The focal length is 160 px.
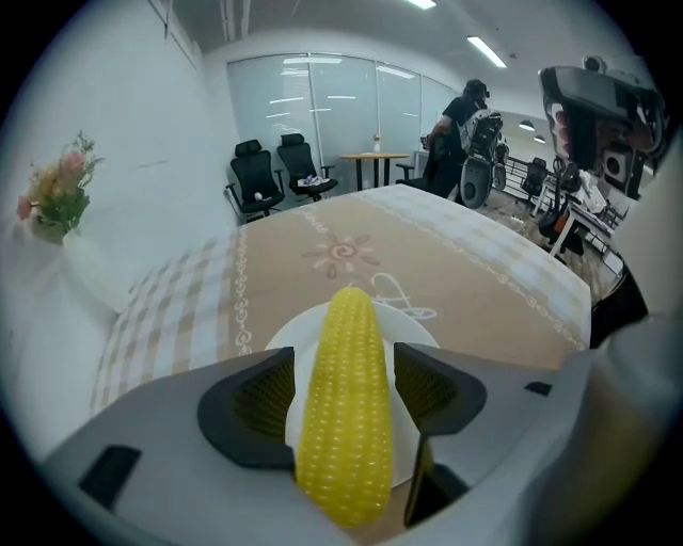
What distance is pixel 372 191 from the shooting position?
452mm

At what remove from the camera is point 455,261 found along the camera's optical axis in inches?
7.92

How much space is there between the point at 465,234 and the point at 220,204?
1730mm

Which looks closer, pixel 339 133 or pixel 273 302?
pixel 273 302

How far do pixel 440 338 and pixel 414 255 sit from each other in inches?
4.89

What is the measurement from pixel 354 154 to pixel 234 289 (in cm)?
269.6

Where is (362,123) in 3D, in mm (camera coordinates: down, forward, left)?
(-2307, 1952, -308)

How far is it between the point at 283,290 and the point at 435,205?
39.3 cm

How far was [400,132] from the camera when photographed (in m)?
2.222

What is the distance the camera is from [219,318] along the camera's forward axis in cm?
17.0

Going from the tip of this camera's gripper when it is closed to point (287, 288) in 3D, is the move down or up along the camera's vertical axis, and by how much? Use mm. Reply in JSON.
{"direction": "up", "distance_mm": 33}

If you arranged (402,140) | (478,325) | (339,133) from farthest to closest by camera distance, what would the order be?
(402,140) → (339,133) → (478,325)

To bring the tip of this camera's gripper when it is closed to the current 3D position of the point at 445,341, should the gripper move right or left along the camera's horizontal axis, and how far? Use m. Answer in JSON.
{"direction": "right", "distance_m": 0.087}

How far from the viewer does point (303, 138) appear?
1.724 meters

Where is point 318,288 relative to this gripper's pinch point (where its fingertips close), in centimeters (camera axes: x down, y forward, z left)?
(-3.4, 8.3, 3.7)

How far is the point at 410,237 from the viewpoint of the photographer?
0.254 metres

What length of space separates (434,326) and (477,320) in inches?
2.00

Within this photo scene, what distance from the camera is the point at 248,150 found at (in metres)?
1.501

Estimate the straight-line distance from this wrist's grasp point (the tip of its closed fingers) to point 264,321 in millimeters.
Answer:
109

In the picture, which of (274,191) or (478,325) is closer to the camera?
(478,325)

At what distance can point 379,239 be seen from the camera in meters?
0.258

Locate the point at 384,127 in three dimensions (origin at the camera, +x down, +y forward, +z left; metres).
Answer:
(-2.401, 2.088, -0.701)

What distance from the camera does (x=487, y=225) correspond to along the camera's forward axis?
0.268 m

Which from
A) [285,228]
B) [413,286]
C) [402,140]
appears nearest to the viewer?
[413,286]

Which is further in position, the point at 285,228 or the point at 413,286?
the point at 285,228

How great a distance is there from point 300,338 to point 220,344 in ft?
0.326

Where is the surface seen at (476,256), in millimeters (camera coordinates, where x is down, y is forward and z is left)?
(-24, 204, -204)
